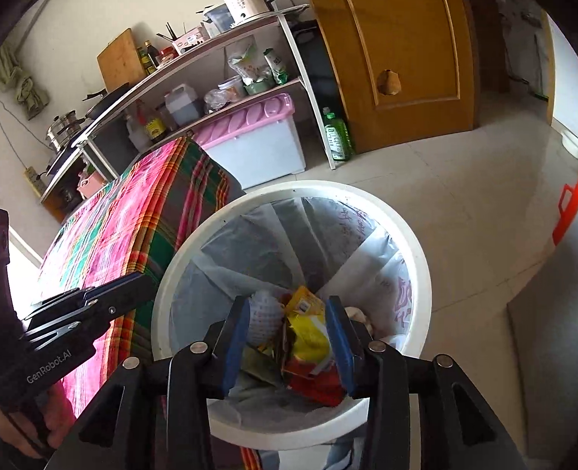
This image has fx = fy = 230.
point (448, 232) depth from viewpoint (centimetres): 63.5
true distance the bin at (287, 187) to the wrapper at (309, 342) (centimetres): 17.4
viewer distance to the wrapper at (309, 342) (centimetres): 24.5
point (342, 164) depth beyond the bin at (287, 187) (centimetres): 77.7
